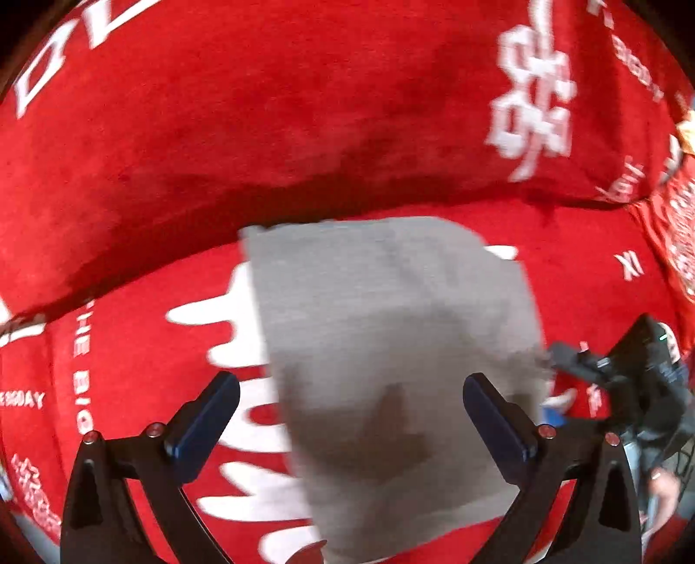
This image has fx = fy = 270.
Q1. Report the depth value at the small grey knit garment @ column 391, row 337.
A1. ~213 millimeters.

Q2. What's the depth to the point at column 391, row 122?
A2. ~157 millimeters.

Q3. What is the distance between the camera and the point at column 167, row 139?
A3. ~122 millimeters.

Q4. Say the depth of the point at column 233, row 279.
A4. ~255 millimeters.

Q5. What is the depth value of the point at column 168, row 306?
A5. ~241 millimeters.

